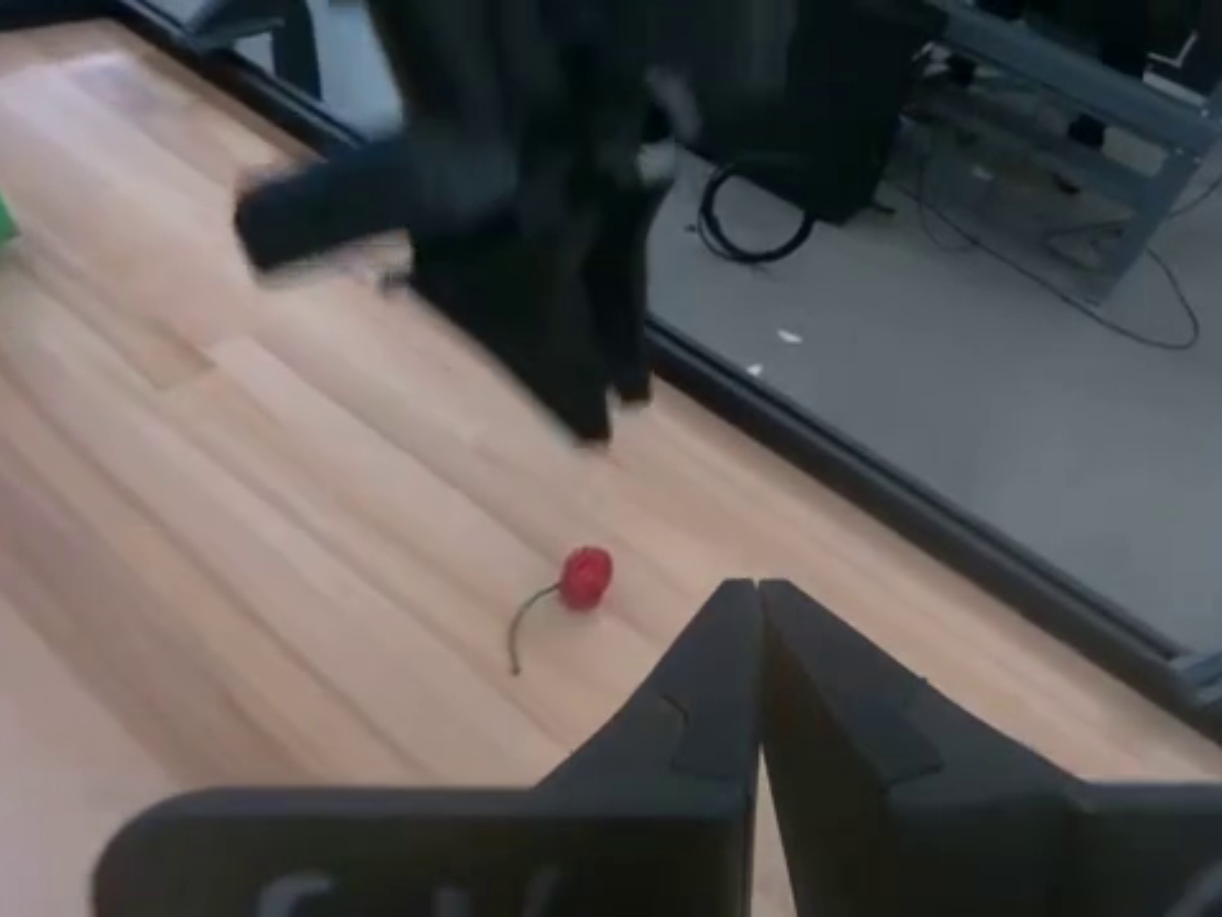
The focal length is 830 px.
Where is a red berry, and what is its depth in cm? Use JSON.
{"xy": [584, 576], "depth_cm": 32.5}
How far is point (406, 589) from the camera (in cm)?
32.0
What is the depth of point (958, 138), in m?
2.982
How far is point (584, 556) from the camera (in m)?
0.328
